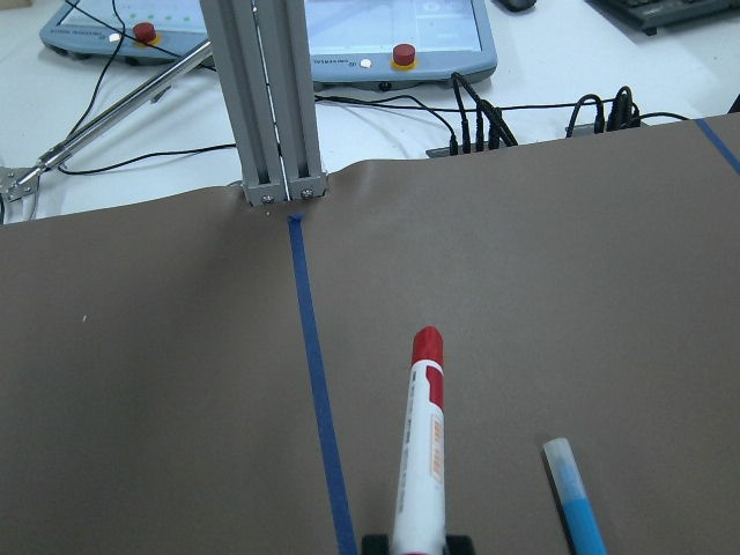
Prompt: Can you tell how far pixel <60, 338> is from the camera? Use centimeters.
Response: 38.4 cm

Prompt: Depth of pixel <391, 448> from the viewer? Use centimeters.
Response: 33.4 cm

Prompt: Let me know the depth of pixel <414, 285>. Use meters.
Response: 0.408 m

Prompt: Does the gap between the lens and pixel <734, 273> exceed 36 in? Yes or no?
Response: No

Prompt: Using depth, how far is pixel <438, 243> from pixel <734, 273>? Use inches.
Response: 9.0 in

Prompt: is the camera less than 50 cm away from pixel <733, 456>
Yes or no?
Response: Yes

